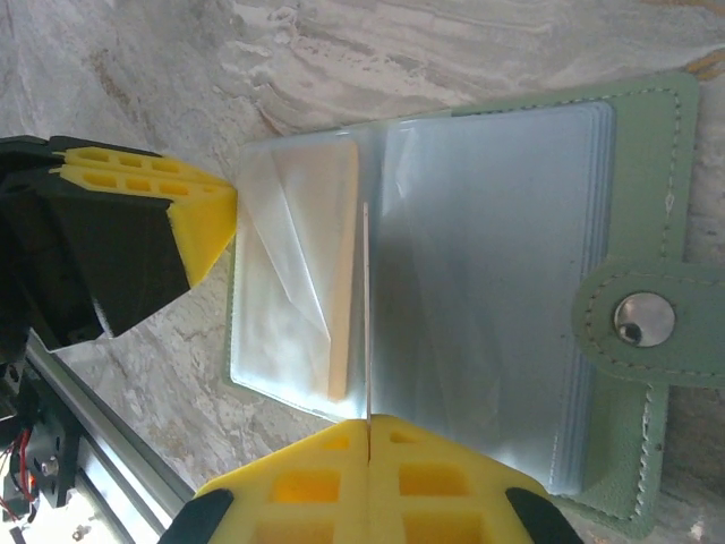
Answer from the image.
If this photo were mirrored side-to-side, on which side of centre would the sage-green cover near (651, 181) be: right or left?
left
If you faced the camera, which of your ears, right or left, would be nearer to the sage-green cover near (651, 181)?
left
